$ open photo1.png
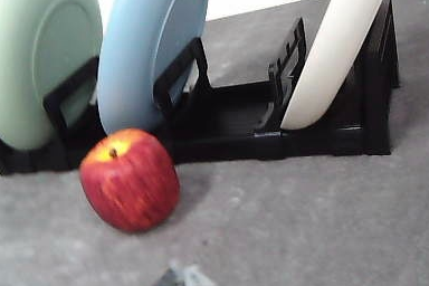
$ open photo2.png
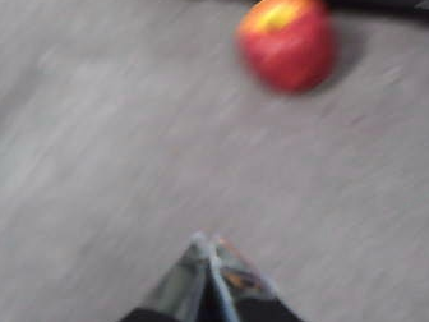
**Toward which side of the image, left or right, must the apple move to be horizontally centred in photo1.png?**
Right

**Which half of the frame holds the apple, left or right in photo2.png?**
Right

